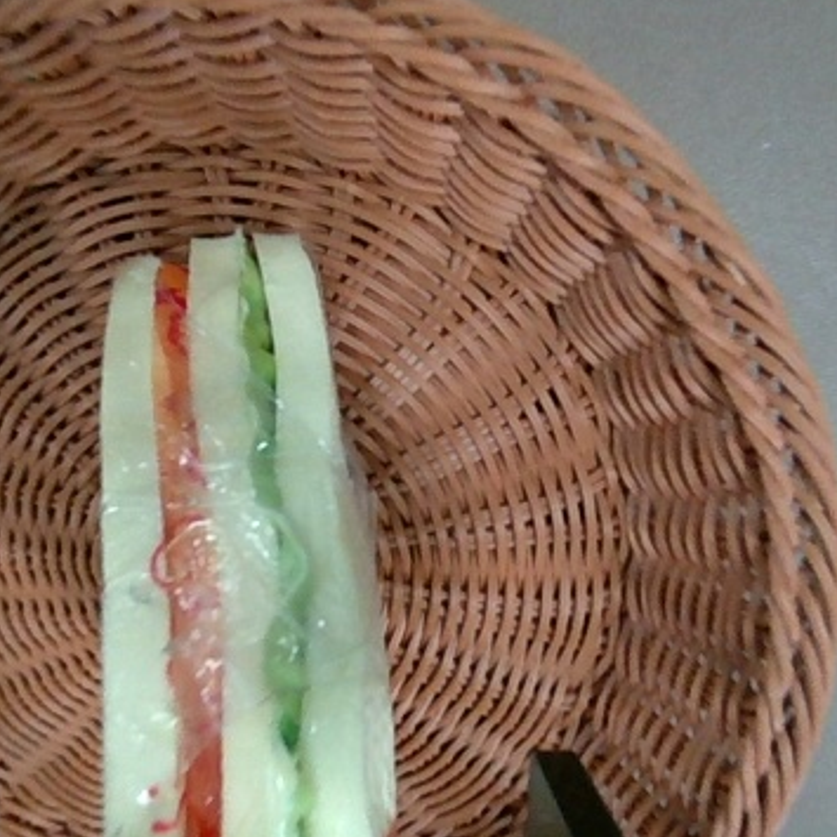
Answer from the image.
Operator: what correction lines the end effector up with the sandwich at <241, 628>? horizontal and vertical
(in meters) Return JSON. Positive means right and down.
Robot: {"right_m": -0.004, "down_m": -0.026}
